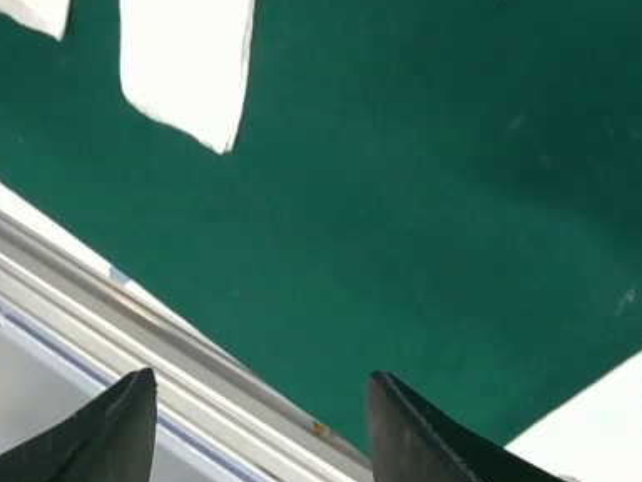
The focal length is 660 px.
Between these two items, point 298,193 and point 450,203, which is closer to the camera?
point 450,203

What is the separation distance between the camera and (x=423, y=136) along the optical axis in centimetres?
18.5

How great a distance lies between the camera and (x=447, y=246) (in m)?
0.202

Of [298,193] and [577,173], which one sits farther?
[298,193]

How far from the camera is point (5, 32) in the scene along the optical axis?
9.88 inches

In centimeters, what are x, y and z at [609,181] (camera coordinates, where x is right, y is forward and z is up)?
(6.9, 16.6, 1.4)

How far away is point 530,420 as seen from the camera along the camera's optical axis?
0.225 meters

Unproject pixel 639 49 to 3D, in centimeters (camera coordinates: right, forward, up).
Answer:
(6.7, 14.7, 4.0)

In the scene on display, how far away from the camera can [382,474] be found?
0.413ft

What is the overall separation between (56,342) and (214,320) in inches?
6.72

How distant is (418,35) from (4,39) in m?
0.172

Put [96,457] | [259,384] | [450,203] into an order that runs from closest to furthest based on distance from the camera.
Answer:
1. [96,457]
2. [450,203]
3. [259,384]

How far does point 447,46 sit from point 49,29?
14.9 cm

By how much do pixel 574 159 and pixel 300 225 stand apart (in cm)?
9.3

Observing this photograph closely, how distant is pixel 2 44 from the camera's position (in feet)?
0.839

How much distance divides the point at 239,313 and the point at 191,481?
194 millimetres

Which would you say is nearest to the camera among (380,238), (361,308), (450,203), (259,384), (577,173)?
(577,173)

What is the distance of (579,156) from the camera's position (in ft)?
0.546

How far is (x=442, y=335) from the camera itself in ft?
0.732

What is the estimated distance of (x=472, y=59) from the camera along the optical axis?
0.166 metres

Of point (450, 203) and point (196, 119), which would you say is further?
point (196, 119)

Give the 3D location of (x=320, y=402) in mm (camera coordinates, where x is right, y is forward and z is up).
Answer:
(0, 282, -70)

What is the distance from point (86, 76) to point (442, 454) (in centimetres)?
20.3
